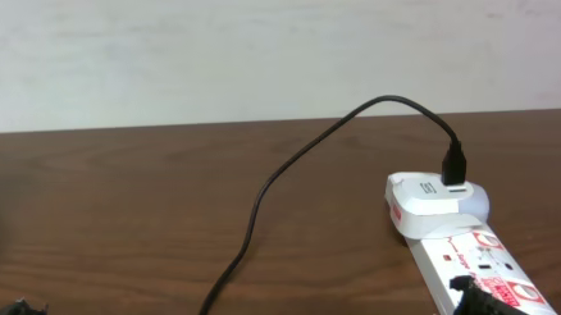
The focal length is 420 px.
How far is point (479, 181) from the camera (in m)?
0.43
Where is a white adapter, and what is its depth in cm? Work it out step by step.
Location: (438, 213)
Endpoints: (428, 286), (500, 243)
Apparent span = sqrt((500 - 428)^2 + (286 - 243)^2) = 84 px
Physical span ≈ 6.5 cm
Depth = focal length * physical span / apparent span = 420 * 6.5 / 84 = 32.5 cm
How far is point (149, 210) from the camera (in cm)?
43.8
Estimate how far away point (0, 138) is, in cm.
64.0
